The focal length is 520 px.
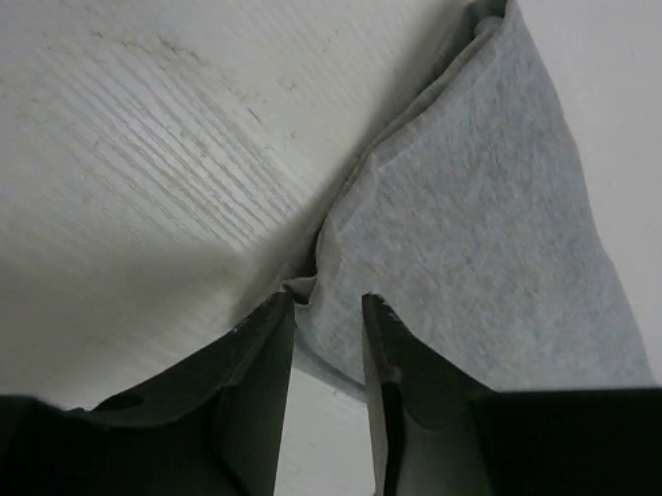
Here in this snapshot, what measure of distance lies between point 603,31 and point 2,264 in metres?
0.30

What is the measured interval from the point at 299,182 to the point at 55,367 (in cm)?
8.6

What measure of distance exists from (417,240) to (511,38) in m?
0.09

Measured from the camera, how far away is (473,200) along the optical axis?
0.21 metres

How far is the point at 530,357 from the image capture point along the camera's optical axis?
281mm

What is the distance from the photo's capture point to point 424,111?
0.612 feet

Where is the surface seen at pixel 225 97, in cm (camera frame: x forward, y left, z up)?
(14.6, 2.9, 4.2)

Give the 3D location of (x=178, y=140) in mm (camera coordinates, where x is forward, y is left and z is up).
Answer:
(140, 41, 29)

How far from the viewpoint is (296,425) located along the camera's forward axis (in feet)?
0.62

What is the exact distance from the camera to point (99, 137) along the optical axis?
12.7 cm

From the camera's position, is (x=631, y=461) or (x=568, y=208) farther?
(x=568, y=208)

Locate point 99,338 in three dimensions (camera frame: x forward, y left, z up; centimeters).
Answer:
(13.7, 6.0, -2.4)

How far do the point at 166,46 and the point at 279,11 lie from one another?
3.6cm

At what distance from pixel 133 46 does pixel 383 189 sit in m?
0.09

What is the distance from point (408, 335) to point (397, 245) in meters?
0.09

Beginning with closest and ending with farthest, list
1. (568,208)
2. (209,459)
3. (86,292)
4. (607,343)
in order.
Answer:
(209,459) → (86,292) → (568,208) → (607,343)

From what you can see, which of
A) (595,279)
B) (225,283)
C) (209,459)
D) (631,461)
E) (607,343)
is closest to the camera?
(631,461)

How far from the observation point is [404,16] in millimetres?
182

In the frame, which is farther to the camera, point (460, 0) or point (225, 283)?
point (460, 0)

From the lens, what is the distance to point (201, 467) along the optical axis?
0.06 metres

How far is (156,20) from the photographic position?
0.13 meters

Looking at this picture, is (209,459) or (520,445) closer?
(520,445)

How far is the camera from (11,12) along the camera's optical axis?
11.1 cm
